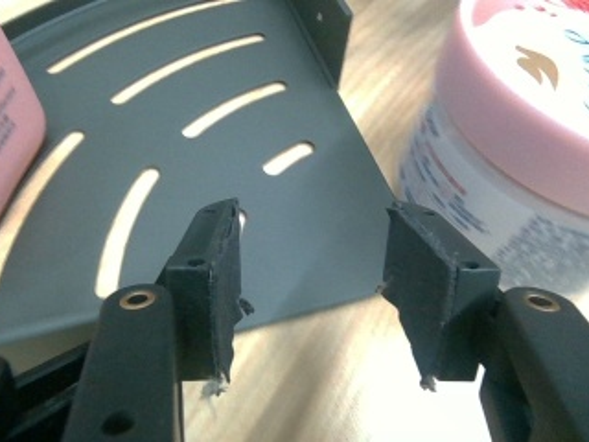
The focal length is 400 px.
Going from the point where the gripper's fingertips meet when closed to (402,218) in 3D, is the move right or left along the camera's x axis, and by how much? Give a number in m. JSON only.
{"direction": "right", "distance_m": 0.020}

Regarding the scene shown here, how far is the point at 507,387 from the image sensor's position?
0.07 m

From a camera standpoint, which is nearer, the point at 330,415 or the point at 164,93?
the point at 330,415

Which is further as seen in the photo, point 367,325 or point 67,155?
point 67,155

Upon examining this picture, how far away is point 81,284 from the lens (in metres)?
0.13

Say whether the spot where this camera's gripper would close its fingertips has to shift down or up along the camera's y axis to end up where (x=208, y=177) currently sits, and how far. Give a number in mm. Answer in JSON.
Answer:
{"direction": "up", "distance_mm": 24}

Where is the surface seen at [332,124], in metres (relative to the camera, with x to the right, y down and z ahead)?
(0.017, -0.043, 0.178)

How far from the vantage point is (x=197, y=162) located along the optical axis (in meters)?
0.16

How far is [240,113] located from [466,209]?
0.342 feet

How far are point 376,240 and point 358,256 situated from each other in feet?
0.03

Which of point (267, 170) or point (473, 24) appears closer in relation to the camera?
point (473, 24)

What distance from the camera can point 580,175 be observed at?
93 mm

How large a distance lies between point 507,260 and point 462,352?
5.9 centimetres

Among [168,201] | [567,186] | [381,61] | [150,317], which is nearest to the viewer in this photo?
[150,317]

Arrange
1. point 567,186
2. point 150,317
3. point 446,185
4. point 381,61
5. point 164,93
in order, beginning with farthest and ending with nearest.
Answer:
point 381,61 → point 164,93 → point 446,185 → point 567,186 → point 150,317

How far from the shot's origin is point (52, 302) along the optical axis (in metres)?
0.12

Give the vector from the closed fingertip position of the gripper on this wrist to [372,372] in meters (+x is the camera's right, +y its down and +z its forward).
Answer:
(0.018, 0.040, 0.010)

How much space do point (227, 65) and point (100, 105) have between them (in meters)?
0.06

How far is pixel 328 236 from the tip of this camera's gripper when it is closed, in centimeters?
3.4

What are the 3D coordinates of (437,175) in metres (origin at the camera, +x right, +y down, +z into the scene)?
(0.045, -0.014, 0.128)

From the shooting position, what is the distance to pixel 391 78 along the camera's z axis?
0.20 meters

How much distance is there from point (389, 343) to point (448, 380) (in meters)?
0.05

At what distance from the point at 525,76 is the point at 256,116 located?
107 millimetres

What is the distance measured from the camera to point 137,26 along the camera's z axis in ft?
0.68

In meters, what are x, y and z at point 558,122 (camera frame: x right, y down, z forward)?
(0.060, -0.022, 0.092)

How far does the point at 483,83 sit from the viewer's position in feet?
0.33

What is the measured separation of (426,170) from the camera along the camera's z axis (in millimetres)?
133
